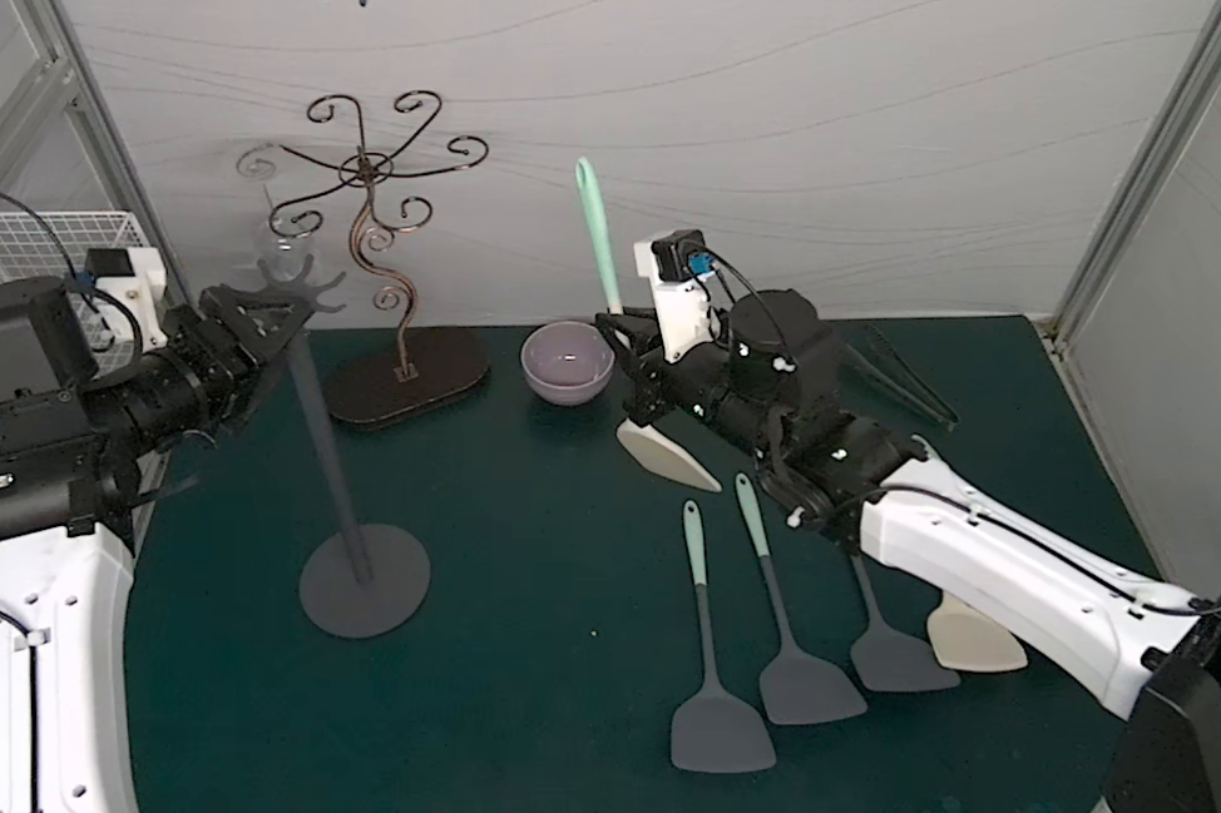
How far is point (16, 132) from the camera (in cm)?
84.6
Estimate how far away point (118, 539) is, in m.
0.505
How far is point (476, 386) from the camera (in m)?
1.142
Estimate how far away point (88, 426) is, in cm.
52.9
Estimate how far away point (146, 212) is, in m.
1.097
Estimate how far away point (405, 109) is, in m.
0.990
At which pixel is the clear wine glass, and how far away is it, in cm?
(258, 162), 93.7 cm
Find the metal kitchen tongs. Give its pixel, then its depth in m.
(949, 417), 1.143 m
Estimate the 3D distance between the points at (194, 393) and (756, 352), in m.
0.369
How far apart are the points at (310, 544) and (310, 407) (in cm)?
28.1
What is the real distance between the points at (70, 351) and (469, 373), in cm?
64.5
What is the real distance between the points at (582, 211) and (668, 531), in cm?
44.6
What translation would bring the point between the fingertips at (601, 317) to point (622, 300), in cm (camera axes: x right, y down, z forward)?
1.7, -1.3, -1.7
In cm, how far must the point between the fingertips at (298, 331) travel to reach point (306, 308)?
3.9
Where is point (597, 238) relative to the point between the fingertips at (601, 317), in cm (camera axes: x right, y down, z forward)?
-0.3, -5.8, -4.3
